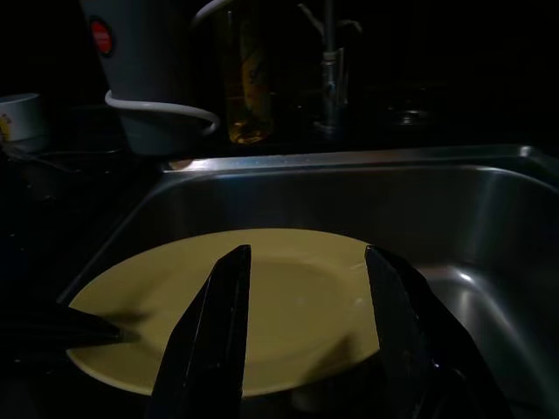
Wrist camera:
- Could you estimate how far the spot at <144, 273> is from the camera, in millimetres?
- 269 millimetres from the camera.
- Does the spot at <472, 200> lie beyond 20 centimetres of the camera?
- yes
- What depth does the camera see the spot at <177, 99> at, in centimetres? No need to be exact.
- About 47 centimetres from the camera.
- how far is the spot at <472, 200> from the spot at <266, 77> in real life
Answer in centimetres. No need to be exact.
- Around 32 centimetres, point to point.
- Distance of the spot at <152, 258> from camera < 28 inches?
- yes
